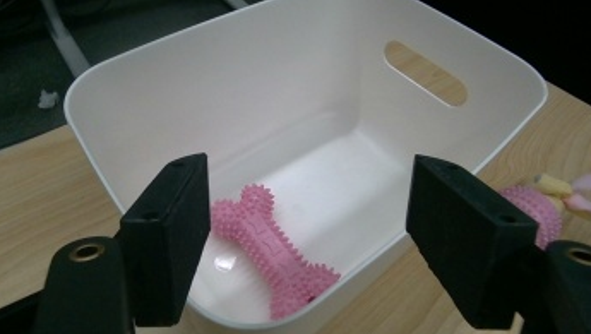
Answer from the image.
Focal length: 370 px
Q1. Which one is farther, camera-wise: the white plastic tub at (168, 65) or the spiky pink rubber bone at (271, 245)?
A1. It would be the spiky pink rubber bone.

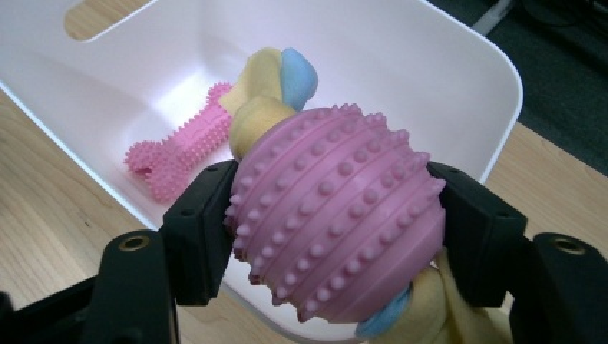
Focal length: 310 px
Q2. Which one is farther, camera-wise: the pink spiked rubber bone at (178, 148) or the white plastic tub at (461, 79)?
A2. It would be the pink spiked rubber bone.

